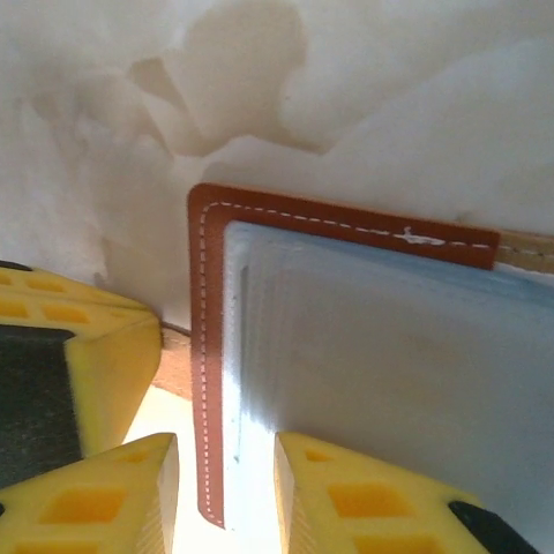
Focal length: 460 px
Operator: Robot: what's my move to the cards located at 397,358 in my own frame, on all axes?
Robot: Right 1.2 inches, up 1.0 inches, back 0.1 inches
